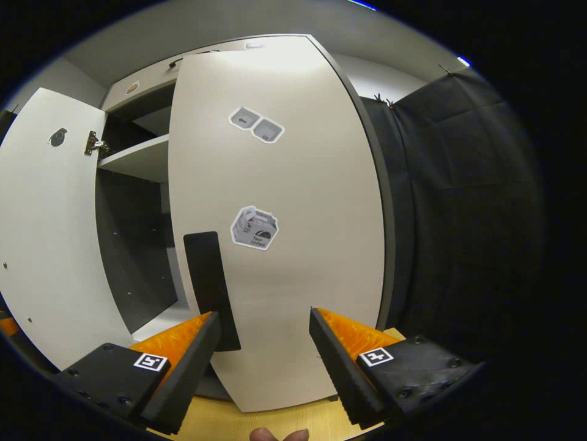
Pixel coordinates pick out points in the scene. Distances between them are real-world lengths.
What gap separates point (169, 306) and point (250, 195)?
0.528 meters

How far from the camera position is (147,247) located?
0.421m

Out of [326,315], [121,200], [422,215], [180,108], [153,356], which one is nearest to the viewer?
[153,356]

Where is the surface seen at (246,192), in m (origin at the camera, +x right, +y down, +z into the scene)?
(-0.053, -0.038, 0.221)

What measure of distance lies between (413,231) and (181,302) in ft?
3.721

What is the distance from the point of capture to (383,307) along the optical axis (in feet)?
0.816

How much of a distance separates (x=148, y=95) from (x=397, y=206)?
1110mm

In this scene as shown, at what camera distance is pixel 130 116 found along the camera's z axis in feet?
0.947

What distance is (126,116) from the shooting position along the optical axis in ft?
0.914

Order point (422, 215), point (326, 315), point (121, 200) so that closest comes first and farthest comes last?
point (326, 315) → point (121, 200) → point (422, 215)

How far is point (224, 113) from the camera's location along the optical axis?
0.708ft

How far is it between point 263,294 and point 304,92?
1.057ft

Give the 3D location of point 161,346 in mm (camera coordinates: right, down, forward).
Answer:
(-70, 82, 70)

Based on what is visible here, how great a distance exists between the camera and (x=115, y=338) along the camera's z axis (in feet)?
0.650

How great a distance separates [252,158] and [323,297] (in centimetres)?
21.7

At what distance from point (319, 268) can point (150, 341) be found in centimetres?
20.0

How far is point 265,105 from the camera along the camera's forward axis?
22.5 centimetres

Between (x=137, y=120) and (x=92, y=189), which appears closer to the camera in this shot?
(x=92, y=189)

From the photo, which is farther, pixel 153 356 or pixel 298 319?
pixel 298 319

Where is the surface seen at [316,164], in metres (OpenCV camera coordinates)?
(0.030, -0.078, 0.234)

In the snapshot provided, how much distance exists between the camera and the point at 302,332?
0.234 m

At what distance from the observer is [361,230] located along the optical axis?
0.796 ft

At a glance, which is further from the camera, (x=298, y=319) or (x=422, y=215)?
(x=422, y=215)
